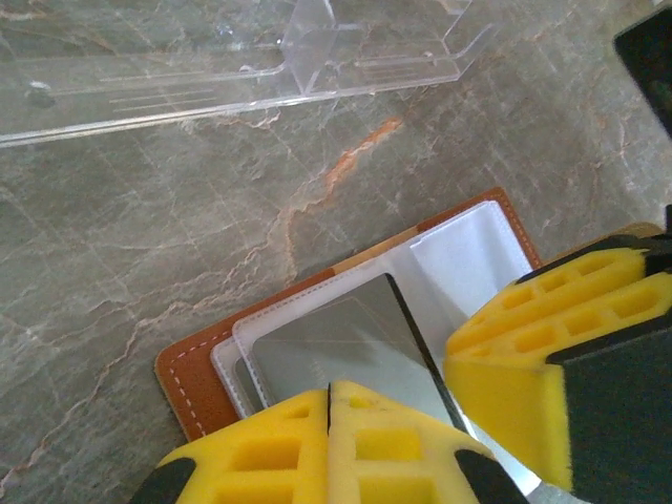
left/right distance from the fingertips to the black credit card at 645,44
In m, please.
right: 0.076 metres
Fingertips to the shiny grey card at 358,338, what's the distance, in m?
around 0.037 metres
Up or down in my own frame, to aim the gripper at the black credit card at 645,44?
up
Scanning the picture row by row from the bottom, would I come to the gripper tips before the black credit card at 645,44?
yes
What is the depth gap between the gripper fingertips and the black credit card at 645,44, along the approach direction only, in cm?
around 4.6 centimetres
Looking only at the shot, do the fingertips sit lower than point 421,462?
no
